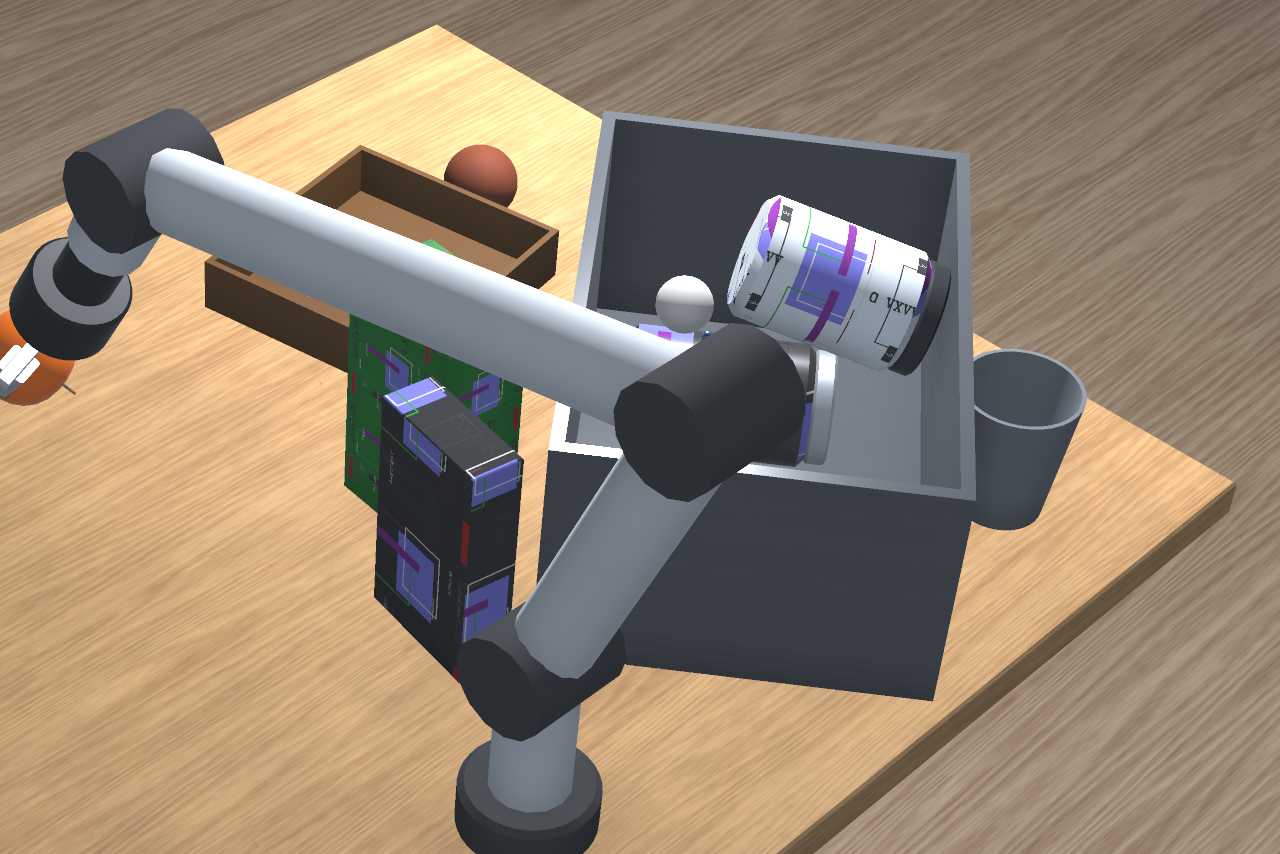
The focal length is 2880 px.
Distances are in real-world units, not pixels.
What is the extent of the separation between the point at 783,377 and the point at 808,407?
0.52 metres

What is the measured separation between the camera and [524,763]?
5.469 ft

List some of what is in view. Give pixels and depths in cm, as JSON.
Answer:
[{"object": "box", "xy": [444, 519], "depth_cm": 175.8}]

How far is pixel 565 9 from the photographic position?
375.0 cm

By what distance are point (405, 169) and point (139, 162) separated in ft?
1.64

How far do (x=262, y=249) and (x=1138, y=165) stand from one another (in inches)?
84.02

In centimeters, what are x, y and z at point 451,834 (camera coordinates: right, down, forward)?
(-11.3, 24.3, 172.0)

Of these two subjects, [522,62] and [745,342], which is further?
[522,62]

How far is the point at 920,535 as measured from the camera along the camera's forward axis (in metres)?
1.76

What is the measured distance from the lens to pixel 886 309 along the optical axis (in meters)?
1.93

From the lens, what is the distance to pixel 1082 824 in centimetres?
270.0

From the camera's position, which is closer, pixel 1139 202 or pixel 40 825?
pixel 40 825

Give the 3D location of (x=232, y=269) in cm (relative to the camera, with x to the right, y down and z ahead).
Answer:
(-29.2, -11.3, 206.6)

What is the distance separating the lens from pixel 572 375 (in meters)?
1.48

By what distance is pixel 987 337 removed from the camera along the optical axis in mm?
3279

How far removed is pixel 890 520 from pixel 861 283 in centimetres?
23.5

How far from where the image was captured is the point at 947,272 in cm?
196.0

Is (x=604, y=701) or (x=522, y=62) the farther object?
(x=522, y=62)
